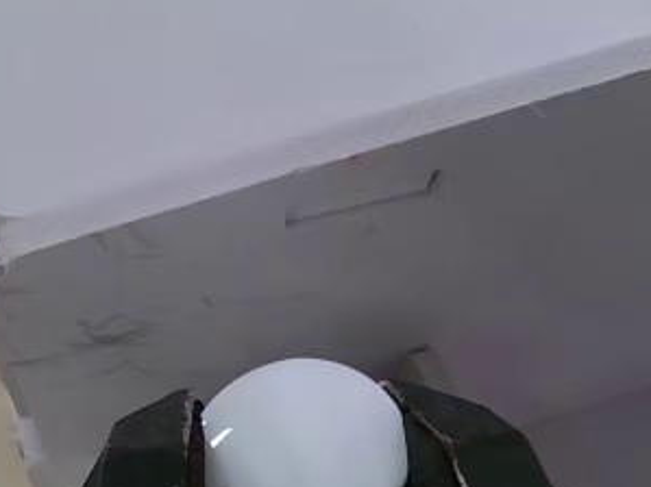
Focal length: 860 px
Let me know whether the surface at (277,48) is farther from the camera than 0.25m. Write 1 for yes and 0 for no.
0
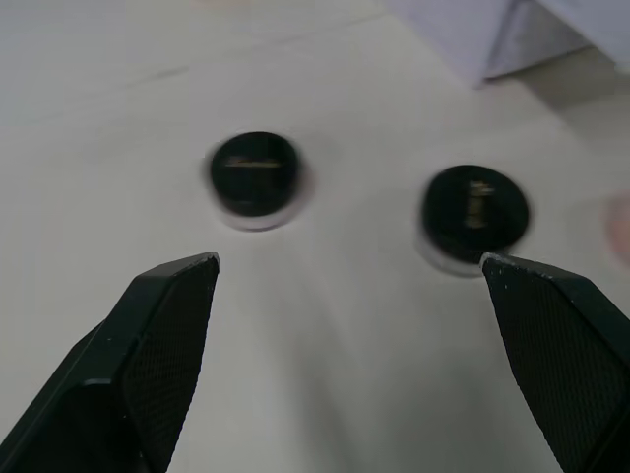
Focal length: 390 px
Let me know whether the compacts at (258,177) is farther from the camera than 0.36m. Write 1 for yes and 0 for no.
0
